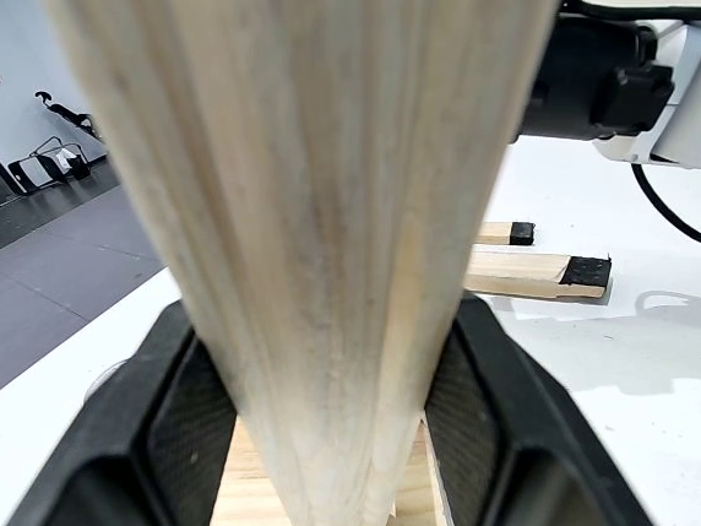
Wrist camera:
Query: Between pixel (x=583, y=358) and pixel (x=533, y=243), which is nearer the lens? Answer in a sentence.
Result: Between pixel (x=533, y=243) and pixel (x=583, y=358), the one more in the foreground is pixel (x=583, y=358).
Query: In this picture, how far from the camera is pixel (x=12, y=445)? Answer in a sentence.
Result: The depth of pixel (x=12, y=445) is 318 mm.
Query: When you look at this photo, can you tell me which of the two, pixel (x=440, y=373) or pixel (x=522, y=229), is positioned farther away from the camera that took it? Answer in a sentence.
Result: Between pixel (x=522, y=229) and pixel (x=440, y=373), the one that lies farther from the camera is pixel (x=522, y=229).
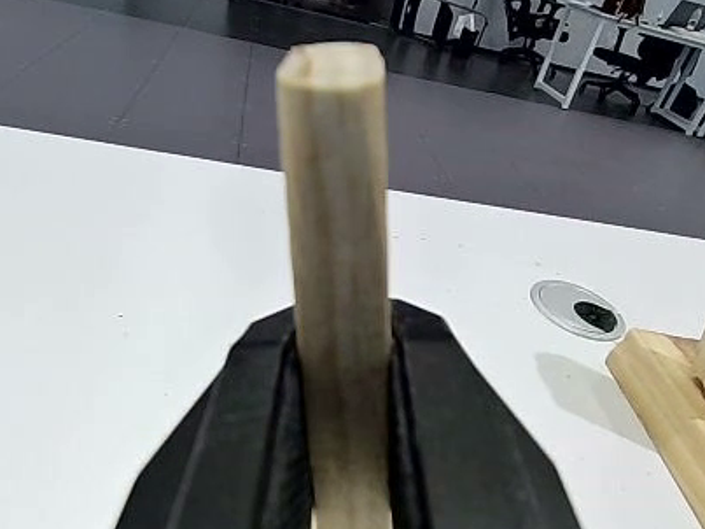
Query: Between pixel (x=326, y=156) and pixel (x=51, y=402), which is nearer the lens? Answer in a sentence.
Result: Between pixel (x=51, y=402) and pixel (x=326, y=156), the one more in the foreground is pixel (x=326, y=156).
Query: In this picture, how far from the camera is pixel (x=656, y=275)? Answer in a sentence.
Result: The depth of pixel (x=656, y=275) is 404 mm.
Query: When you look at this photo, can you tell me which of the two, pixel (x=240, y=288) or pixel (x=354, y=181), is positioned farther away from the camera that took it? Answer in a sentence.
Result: Between pixel (x=354, y=181) and pixel (x=240, y=288), the one that lies farther from the camera is pixel (x=240, y=288).
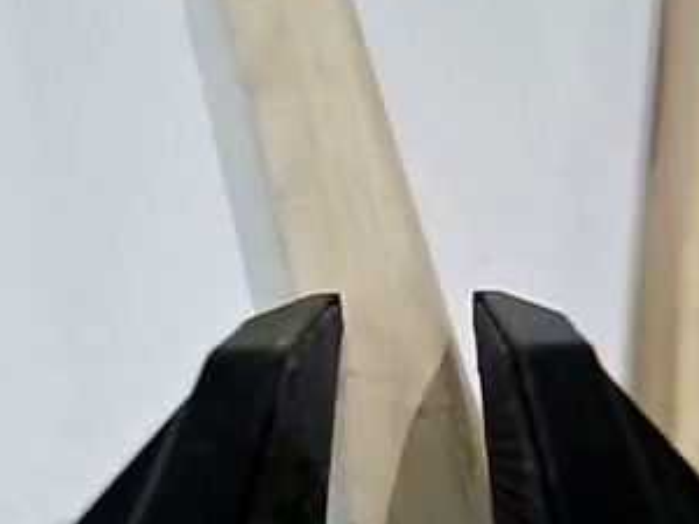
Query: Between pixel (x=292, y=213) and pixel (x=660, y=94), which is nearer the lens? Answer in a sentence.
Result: Between pixel (x=660, y=94) and pixel (x=292, y=213), the one more in the foreground is pixel (x=292, y=213).
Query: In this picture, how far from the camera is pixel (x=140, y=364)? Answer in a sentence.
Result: The depth of pixel (x=140, y=364) is 126 mm.
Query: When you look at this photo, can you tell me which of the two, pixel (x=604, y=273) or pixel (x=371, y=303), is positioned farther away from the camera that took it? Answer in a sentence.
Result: Between pixel (x=371, y=303) and pixel (x=604, y=273), the one that lies farther from the camera is pixel (x=604, y=273).
